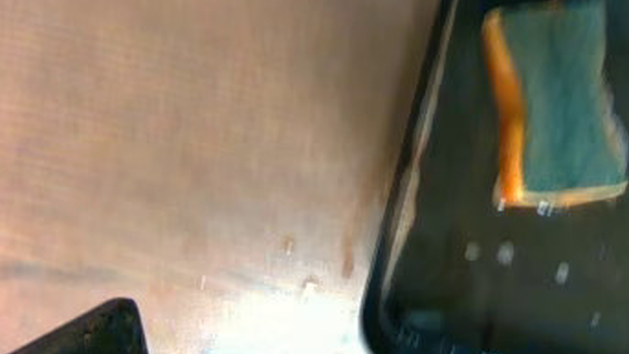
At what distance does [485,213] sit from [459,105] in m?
0.054

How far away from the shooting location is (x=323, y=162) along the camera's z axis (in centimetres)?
29.3

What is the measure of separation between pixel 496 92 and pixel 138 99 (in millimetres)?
174

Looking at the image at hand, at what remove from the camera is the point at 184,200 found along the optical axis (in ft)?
0.985

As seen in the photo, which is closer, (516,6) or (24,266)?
(516,6)

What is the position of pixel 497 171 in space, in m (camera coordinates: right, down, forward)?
(0.089, -0.002, 0.281)

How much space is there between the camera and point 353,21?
29.3cm

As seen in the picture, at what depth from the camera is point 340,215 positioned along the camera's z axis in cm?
29.1

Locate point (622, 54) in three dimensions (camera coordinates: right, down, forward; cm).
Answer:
(15.3, -6.1, 27.3)

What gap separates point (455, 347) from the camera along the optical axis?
28.1 centimetres

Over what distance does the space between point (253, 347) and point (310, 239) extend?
0.056m

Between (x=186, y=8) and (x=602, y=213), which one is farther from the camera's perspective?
(x=186, y=8)

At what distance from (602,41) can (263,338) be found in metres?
0.208

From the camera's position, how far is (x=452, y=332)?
28.1cm

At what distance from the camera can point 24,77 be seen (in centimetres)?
31.3

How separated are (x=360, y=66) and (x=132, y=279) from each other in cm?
14.7

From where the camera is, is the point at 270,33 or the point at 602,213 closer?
the point at 602,213

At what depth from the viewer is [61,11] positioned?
0.312 metres

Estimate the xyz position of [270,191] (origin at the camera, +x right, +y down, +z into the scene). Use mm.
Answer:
(-20, 6, 295)

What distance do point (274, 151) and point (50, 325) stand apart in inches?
5.11

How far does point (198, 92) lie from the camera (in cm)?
30.2
